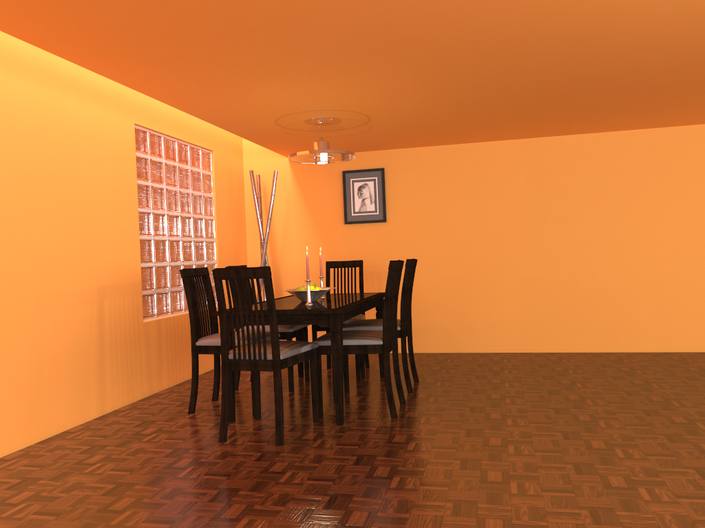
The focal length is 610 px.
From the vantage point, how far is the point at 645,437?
103 inches

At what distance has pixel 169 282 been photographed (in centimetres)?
416

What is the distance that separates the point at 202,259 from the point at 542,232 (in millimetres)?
2676

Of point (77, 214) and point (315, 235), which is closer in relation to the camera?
point (77, 214)

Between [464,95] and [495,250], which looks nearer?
[464,95]

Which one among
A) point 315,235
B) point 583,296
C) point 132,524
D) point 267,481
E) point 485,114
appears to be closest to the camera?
point 132,524

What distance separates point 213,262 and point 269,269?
2.24 meters

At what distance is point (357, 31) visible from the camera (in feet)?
7.90

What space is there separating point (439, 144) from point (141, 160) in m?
2.33

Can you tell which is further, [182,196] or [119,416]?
[182,196]

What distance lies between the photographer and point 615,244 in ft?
15.5

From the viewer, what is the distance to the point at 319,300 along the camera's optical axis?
3662 millimetres

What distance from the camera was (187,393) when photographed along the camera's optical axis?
388 centimetres

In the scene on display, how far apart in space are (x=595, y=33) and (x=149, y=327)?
9.84 ft

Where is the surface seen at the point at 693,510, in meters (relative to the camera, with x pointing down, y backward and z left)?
(0.76, -1.89, -1.06)

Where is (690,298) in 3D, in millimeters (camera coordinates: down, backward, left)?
(263, -4619, -2555)

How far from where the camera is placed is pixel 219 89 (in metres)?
3.14

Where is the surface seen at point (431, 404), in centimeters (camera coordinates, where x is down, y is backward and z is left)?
(77, -334, -43)

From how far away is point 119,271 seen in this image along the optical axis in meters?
3.60

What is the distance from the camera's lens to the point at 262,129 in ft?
13.6

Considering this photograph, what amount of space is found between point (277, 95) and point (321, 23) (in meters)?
1.02

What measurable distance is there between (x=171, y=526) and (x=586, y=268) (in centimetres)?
382

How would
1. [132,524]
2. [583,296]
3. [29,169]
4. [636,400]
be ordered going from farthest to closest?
[583,296], [636,400], [29,169], [132,524]
